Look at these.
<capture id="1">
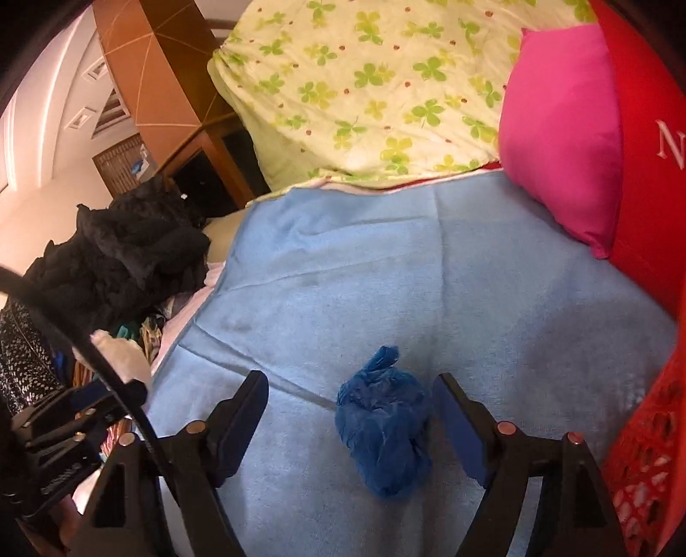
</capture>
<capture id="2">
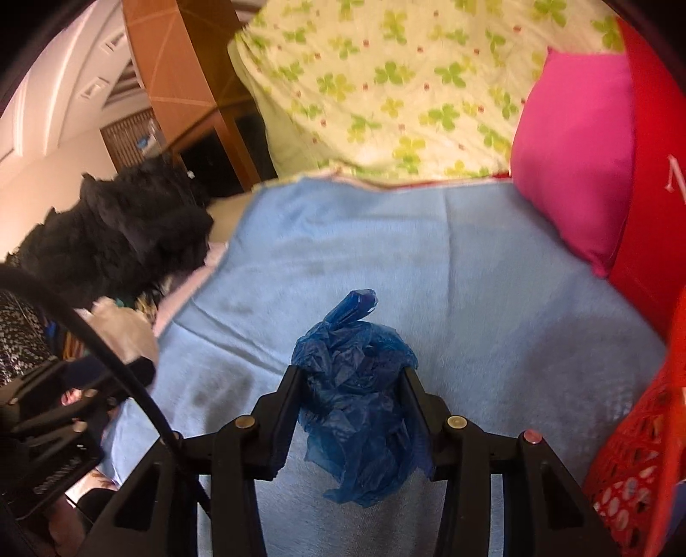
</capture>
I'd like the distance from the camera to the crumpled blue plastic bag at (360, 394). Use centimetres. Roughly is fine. 10
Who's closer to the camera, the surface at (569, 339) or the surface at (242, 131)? surface at (569, 339)
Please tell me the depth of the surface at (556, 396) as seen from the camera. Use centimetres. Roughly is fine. 16
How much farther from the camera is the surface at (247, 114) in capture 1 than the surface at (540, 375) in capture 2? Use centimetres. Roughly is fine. 58
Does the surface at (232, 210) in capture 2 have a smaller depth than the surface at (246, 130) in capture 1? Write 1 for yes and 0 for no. 1
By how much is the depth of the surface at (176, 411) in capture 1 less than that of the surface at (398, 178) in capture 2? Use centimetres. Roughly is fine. 32
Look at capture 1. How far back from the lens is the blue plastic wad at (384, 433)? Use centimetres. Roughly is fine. 13
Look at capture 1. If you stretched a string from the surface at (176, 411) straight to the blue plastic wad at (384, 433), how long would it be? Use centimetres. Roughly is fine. 35
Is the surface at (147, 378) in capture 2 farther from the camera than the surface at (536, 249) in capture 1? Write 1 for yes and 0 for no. 0
